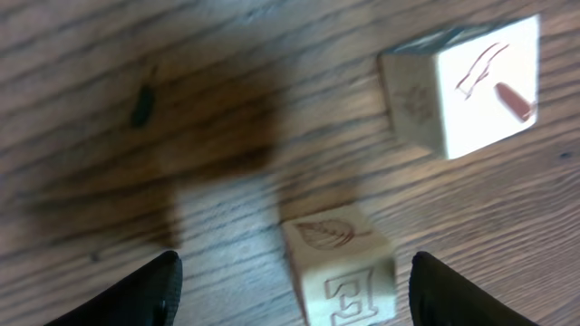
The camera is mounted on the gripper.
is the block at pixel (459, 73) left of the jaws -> no
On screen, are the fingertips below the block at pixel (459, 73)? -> yes
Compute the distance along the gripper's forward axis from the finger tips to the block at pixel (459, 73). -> approx. 0.6 cm
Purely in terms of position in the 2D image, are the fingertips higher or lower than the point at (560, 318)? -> higher
